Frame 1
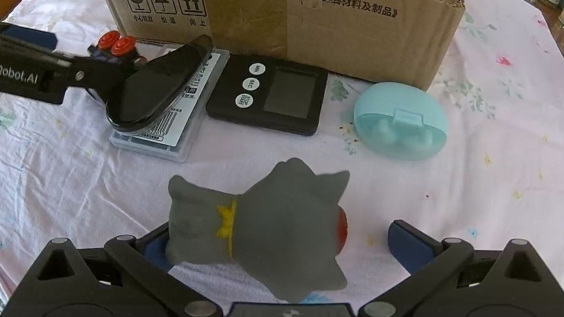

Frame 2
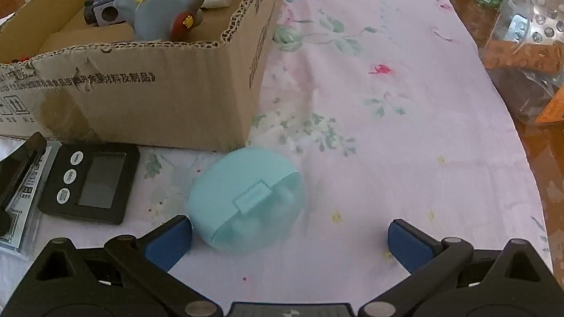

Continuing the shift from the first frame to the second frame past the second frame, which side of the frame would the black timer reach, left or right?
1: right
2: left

2

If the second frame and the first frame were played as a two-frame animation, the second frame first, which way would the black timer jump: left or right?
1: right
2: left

1

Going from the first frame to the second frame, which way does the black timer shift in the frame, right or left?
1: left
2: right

1

